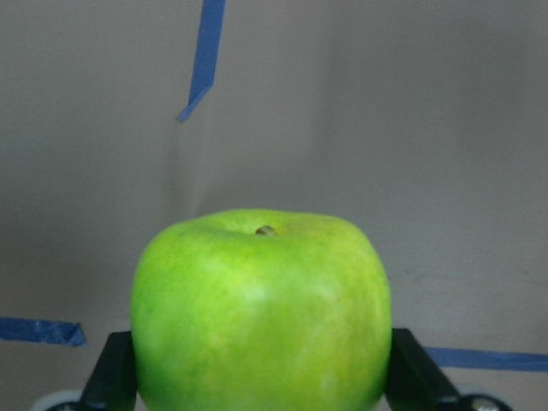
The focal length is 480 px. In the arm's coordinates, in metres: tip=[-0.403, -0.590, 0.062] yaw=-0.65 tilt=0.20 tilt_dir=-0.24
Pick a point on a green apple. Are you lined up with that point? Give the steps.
Green apple: at (261, 312)
Going straight down, the gripper lands at: (257, 347)
Offset right in the picture ≈ -0.006 m
Offset up in the picture ≈ 0.021 m
Picture right, in the arm's axes = (cos(yaw), sin(yaw)) = (cos(-0.65), sin(-0.65)) = (0.796, -0.605)
Picture up, in the arm's axes = (-sin(yaw), cos(yaw)) = (0.605, 0.796)
Move = offset right × picture right + offset up × picture up = -0.006 × (0.796, -0.605) + 0.021 × (0.605, 0.796) = (0.008, 0.020) m
Goal = tip + move = (-0.403, -0.590) + (0.008, 0.020) = (-0.395, -0.570) m
Distance to move = √(0.008² + 0.020²) = 0.022 m
Lined up (within 0.02 m)? 0.022 ≥ 0.02, so no
